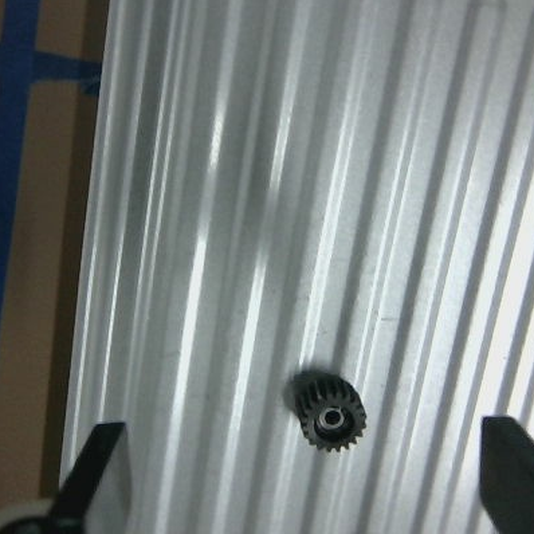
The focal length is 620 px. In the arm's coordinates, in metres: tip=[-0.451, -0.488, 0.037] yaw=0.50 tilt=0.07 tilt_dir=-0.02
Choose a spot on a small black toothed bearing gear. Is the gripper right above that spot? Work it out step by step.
Small black toothed bearing gear: pixel (330, 412)
Going straight down, the gripper lands at: (281, 362)
Error right in the picture: about 0.016 m
Error up in the picture: about -0.017 m
Picture right, in the arm's axes = (cos(yaw), sin(yaw)) = (cos(0.50), sin(0.50)) = (0.878, 0.479)
Picture up, in the arm's axes = (-sin(yaw), cos(yaw)) = (-0.479, 0.878)
Move = error right * picture right + error up * picture up = 0.016 * (0.878, 0.479) + (-0.017) * (-0.479, 0.878) = (0.022, -0.007) m
Goal = tip + move = (-0.451, -0.488) + (0.022, -0.007) = (-0.429, -0.495) m
Length of the move = sqrt(0.022^2 + (-0.007)^2) = 0.023 m
Lined up (within 0.02 m)? 0.023 >= 0.02, so no
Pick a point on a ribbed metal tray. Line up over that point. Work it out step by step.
Ribbed metal tray: pixel (388, 148)
Going straight down, the gripper lands at: (281, 362)
Error right in the picture: about 0.035 m
Error up in the picture: about 0.071 m
Picture right, in the arm's axes = (cos(yaw), sin(yaw)) = (cos(0.50), sin(0.50)) = (0.878, 0.479)
Picture up, in the arm's axes = (-sin(yaw), cos(yaw)) = (-0.479, 0.878)
Move = error right * picture right + error up * picture up = 0.035 * (0.878, 0.479) + 0.071 * (-0.479, 0.878) = (-0.003, 0.079) m
Goal = tip + move = (-0.451, -0.488) + (-0.003, 0.079) = (-0.454, -0.409) m
Length of the move = sqrt((-0.003)^2 + 0.079^2) = 0.079 m
Lined up already (within 0.02 m)? 0.079 >= 0.02, so no
